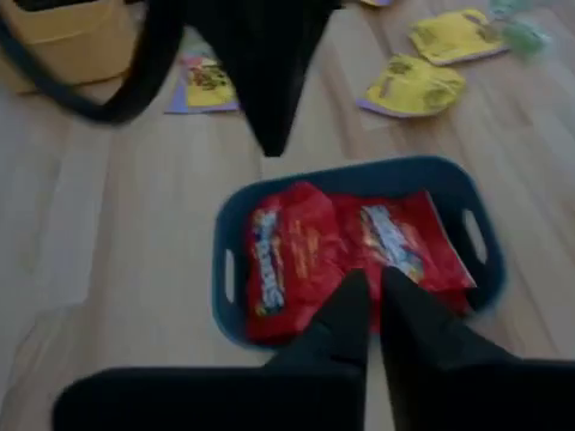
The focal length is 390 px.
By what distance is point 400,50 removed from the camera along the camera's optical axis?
1.253 feet

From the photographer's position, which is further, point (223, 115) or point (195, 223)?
point (223, 115)

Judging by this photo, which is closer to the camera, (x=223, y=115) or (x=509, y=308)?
(x=509, y=308)

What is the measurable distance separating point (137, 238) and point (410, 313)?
28.1 centimetres

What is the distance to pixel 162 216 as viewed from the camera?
12.81 inches

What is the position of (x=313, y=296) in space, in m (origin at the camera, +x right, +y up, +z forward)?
(0.014, -0.044, 0.210)

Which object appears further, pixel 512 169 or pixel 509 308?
pixel 512 169

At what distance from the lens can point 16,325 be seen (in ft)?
0.975

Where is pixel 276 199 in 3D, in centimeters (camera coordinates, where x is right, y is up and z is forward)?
(-0.7, 1.0, 24.9)

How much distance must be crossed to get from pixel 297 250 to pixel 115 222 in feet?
0.595

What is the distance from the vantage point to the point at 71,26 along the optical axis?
464 millimetres

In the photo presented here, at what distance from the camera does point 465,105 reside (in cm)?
32.9

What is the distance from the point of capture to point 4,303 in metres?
0.308

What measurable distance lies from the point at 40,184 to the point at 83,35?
5.84 inches

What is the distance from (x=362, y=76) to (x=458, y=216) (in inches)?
7.71

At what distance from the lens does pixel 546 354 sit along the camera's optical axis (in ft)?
0.705

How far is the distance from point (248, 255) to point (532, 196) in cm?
20.9

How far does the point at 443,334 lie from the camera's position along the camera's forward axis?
0.212 ft

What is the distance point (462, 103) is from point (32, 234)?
0.381 metres

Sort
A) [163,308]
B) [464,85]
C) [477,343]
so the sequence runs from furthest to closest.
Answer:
[464,85] > [163,308] > [477,343]

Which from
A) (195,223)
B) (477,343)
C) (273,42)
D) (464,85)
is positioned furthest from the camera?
(464,85)

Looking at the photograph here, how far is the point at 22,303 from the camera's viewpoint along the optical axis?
12.03 inches

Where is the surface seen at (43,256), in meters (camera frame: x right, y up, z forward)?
(-0.191, -0.033, 0.325)
